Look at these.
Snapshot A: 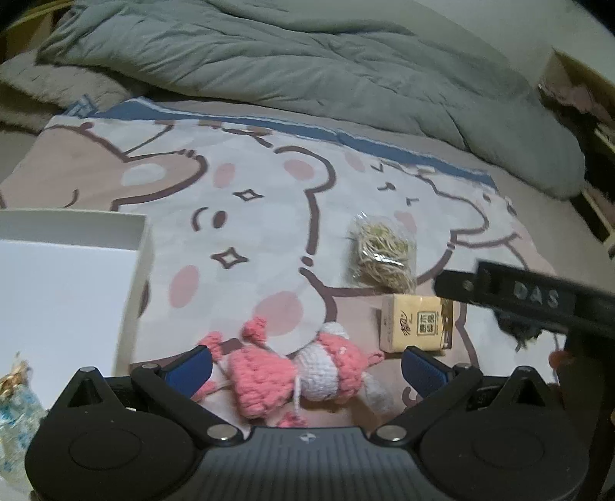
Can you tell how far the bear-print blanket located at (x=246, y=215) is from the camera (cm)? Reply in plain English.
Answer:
31.3 centimetres.
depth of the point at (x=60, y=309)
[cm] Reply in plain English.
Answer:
It's about 19.6 centimetres away.
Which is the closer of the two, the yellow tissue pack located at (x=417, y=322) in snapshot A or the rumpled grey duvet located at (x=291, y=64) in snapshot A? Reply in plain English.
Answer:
It's the yellow tissue pack.
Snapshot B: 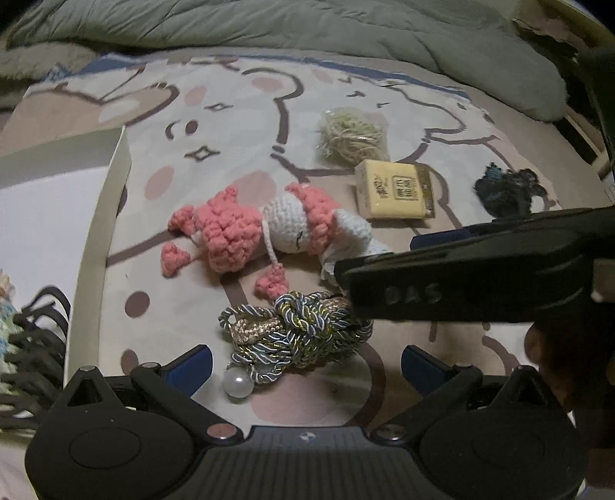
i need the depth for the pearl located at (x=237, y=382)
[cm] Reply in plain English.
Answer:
The pearl located at (x=237, y=382) sits about 15.3 centimetres away.
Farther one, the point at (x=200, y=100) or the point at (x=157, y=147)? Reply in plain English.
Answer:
The point at (x=200, y=100) is the more distant one.
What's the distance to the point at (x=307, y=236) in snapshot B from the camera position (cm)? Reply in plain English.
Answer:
Somewhere near 19.2 centimetres.
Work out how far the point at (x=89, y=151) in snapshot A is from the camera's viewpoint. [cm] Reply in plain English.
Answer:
I'd say 31.4 centimetres.
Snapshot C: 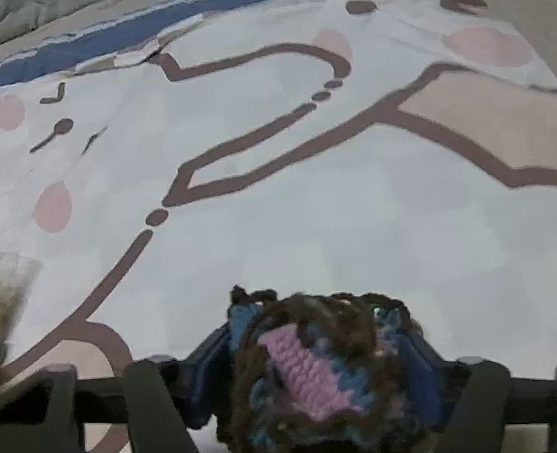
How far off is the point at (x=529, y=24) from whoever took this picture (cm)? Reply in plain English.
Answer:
Around 31.4 centimetres.
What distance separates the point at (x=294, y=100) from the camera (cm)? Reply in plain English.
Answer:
Somewhere near 28.2 centimetres.
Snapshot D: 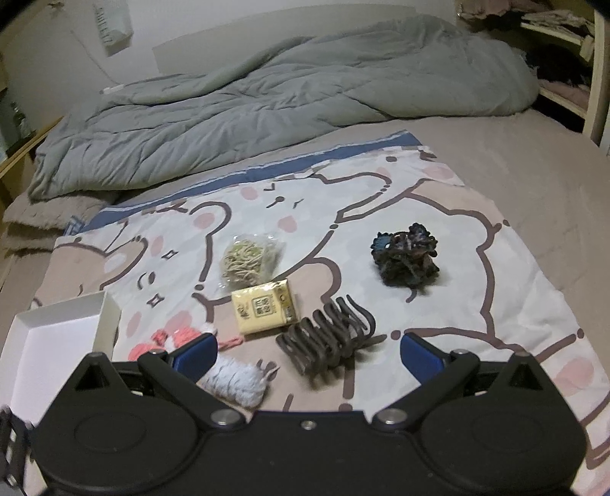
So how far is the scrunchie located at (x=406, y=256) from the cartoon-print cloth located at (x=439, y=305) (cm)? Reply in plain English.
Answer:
I get 7.4 centimetres.
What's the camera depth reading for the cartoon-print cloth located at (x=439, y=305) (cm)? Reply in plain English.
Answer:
31.4 centimetres, roughly.
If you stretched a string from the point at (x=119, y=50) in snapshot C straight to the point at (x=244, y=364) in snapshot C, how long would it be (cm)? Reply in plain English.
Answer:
About 33.0 centimetres.
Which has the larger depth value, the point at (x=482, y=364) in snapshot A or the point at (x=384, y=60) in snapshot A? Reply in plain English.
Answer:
The point at (x=384, y=60) in snapshot A sits farther back.
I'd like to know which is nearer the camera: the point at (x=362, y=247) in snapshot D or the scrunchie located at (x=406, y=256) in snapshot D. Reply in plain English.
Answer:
The scrunchie located at (x=406, y=256) in snapshot D is closest.
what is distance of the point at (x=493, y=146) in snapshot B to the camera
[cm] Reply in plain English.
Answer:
About 38.5 centimetres.
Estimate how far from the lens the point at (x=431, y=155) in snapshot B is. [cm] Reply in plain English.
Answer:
Its depth is about 33.6 centimetres.
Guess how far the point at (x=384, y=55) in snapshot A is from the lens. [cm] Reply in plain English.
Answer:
I'd estimate 61.5 centimetres.
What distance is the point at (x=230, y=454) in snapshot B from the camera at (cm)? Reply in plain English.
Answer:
The camera is 5.2 centimetres from the point at (x=230, y=454) in snapshot B.
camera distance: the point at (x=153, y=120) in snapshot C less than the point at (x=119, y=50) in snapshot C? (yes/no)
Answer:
Yes
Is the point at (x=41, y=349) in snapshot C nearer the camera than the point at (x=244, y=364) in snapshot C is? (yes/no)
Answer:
No
